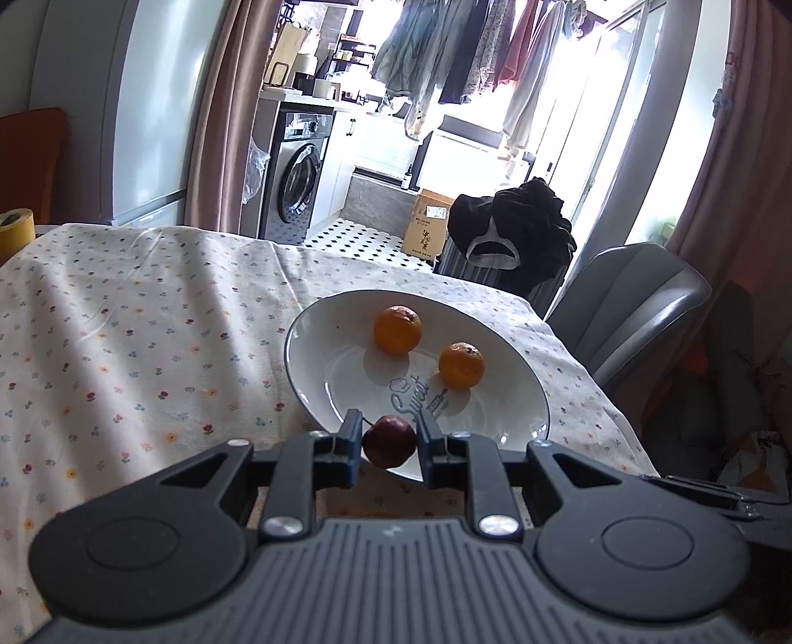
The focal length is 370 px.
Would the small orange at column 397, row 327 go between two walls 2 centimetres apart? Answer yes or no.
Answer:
no
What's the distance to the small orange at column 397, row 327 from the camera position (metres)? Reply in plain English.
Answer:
The small orange at column 397, row 327 lies at roughly 0.309 metres from the camera.
